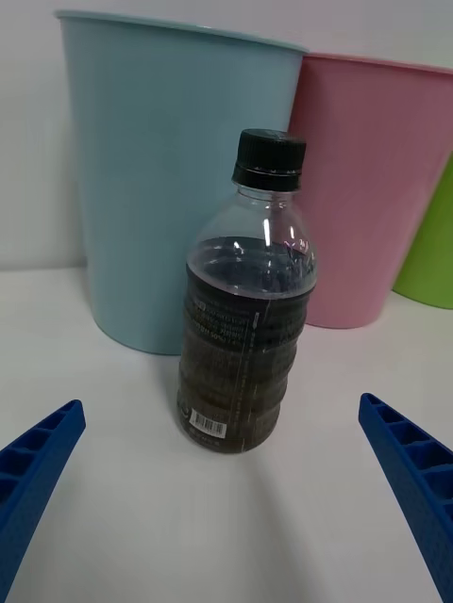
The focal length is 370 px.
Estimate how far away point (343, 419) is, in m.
0.27
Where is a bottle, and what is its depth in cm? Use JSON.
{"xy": [250, 284], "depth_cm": 16.8}
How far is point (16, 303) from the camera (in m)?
0.34
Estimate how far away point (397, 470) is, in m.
0.12
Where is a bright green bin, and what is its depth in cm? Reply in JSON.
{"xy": [428, 270], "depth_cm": 41.0}
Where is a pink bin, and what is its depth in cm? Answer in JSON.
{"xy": [375, 152], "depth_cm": 27.6}
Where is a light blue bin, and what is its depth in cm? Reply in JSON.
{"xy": [158, 130], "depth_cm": 21.1}
